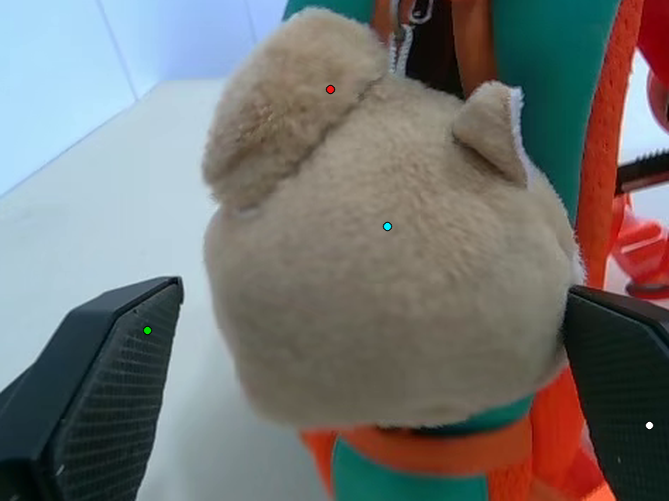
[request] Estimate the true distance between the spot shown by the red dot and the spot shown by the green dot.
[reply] 5.3 cm.
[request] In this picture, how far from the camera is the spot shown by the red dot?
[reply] 10.1 cm.
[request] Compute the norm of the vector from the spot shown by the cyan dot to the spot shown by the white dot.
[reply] 4.7 cm.
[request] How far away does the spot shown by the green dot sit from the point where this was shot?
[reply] 9.1 cm.
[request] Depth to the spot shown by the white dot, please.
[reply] 7.5 cm.
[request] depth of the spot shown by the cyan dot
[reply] 9.2 cm.
